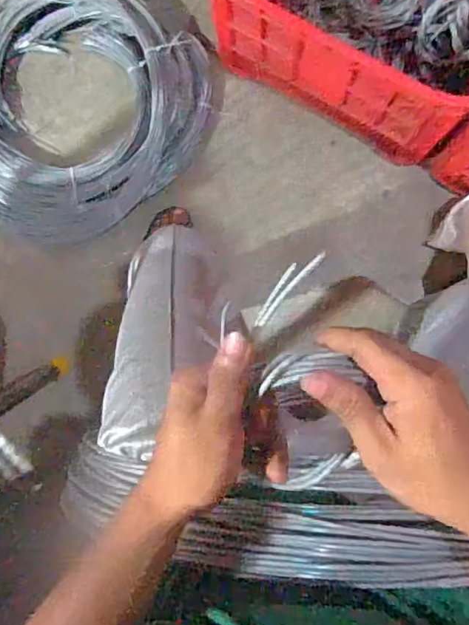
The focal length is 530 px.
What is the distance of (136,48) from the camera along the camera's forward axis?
3.728ft

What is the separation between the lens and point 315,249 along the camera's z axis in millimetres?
1177

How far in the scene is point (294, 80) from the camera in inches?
40.91

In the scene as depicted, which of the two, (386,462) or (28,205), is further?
(28,205)

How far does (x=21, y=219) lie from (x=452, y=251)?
0.909 m

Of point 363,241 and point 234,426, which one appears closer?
point 234,426

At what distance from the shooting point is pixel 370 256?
3.828 ft

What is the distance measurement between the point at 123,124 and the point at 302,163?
417 mm

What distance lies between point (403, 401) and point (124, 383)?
31.1 centimetres

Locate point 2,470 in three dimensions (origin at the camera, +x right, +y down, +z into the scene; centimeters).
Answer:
(-52.2, 35.4, 119.1)

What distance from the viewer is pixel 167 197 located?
118.1 cm

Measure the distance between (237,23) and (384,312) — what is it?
623 millimetres

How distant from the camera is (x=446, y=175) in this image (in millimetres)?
1094

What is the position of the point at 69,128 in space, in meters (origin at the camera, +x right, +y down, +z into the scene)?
(-0.381, -0.427, 1.185)

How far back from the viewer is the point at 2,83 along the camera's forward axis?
3.843 ft

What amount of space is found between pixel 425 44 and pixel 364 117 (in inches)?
7.61

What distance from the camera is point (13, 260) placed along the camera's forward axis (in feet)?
3.849

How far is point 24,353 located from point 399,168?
2.981 feet

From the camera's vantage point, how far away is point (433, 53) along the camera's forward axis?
3.457ft

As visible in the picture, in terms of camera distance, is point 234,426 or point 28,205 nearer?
point 234,426

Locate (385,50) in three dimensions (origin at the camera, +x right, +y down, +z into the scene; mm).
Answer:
(324, -567, 1137)
